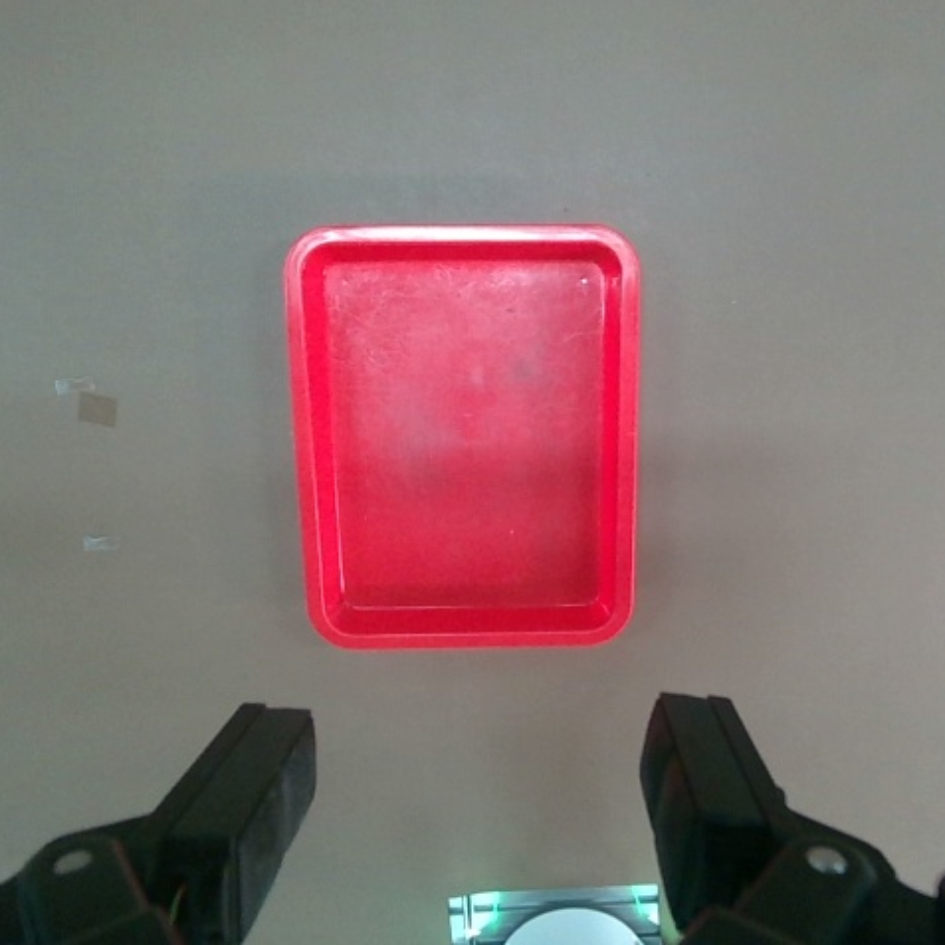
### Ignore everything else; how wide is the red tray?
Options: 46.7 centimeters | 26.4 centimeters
26.4 centimeters

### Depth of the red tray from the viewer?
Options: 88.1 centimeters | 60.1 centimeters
60.1 centimeters

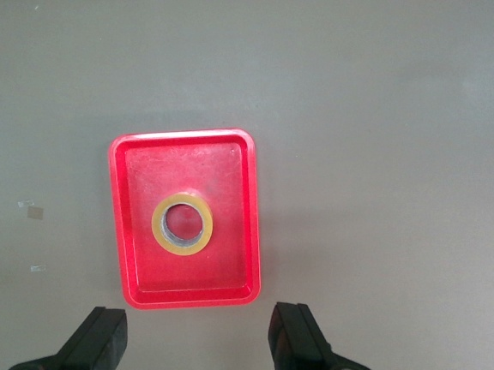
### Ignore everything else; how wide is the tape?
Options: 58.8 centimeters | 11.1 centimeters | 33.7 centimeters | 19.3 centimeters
11.1 centimeters

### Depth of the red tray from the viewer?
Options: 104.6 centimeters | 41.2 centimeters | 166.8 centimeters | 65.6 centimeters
65.6 centimeters

